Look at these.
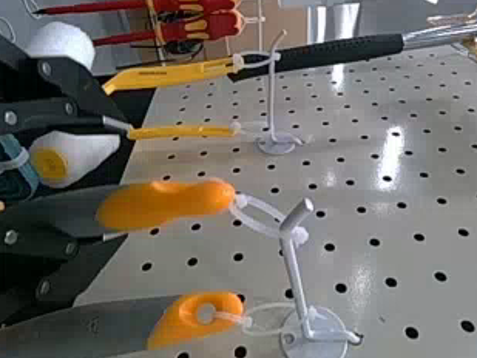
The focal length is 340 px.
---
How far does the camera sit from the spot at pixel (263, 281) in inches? 7.8 inches
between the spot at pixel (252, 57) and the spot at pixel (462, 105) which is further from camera The spot at pixel (462, 105)
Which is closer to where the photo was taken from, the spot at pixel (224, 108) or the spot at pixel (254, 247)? The spot at pixel (254, 247)
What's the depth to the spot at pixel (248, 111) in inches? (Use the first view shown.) 13.7 inches
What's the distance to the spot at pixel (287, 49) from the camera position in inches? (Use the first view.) 10.0 inches
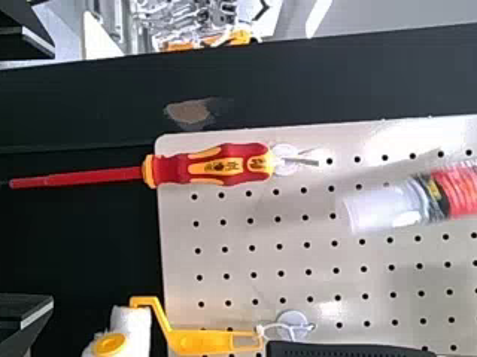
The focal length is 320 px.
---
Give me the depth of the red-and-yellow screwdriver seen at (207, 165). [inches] 9.5 inches
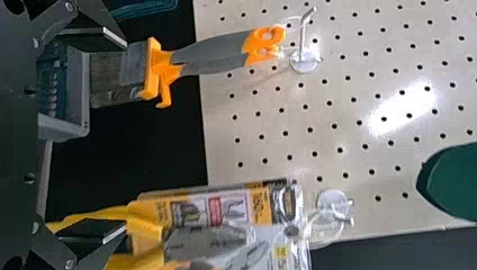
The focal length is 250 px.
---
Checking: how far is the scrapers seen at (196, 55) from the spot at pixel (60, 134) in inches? 6.0 inches
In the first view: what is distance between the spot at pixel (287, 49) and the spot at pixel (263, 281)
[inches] 6.8 inches
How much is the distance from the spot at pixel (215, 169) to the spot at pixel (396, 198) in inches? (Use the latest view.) 8.0 inches
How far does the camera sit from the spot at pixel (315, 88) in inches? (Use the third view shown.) 11.9 inches
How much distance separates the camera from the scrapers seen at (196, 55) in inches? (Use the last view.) 9.5 inches
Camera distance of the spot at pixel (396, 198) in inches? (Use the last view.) 10.4 inches
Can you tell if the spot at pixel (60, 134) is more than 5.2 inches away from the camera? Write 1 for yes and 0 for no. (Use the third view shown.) 1
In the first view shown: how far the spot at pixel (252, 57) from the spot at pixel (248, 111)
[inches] 3.7 inches
